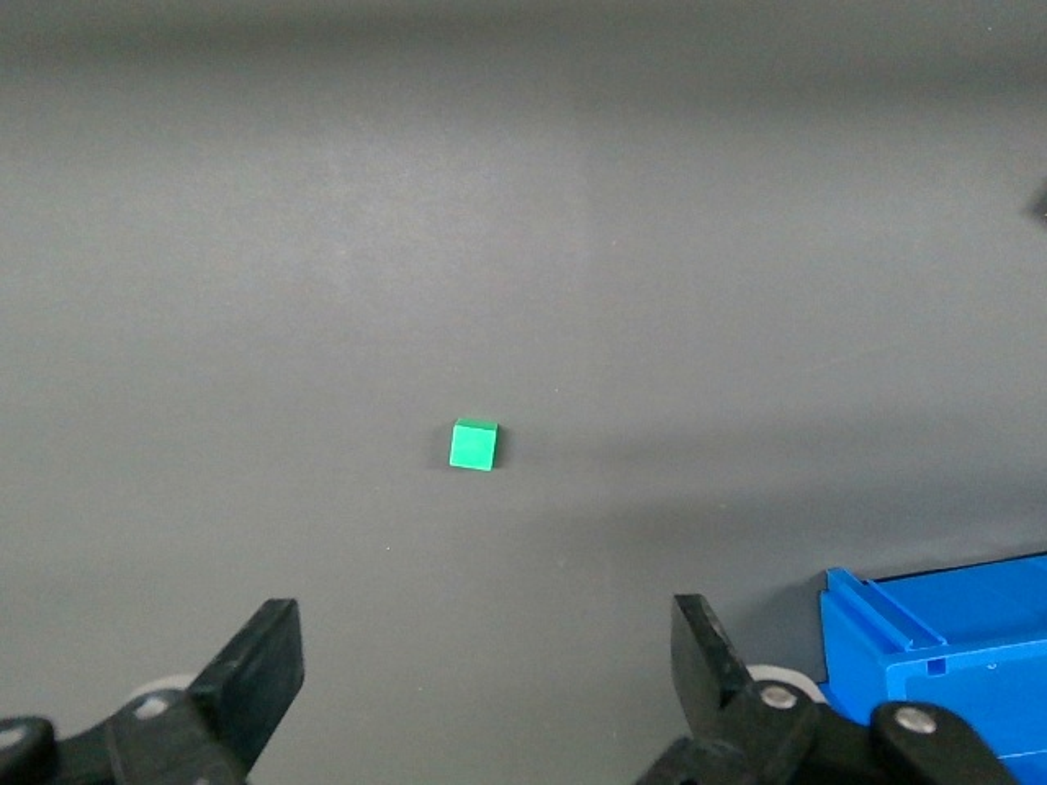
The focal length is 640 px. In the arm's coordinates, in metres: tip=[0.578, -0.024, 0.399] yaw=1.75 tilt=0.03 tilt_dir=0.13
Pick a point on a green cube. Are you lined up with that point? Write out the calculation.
Green cube: pixel (475, 437)
Going straight down, the gripper lands at: (518, 414)
Gap right in the picture ≈ -0.038 m
Gap up in the picture ≈ -0.019 m
Picture right, in the arm's axes = (cos(yaw), sin(yaw)) = (cos(1.75), sin(1.75)) = (-0.178, 0.984)
Picture up, in the arm's axes = (-sin(yaw), cos(yaw)) = (-0.984, -0.178)
Move = gap right × picture right + gap up × picture up = -0.038 × (-0.178, 0.984) + (-0.019) × (-0.984, -0.178) = (0.025, -0.034) m
New position = tip + move = (0.578, -0.024) + (0.025, -0.034) = (0.603, -0.058) m
Distance to move = √(0.025² + (-0.034)²) = 0.042 m
Lined up (within 0.02 m)? 0.042 ≥ 0.02, so no
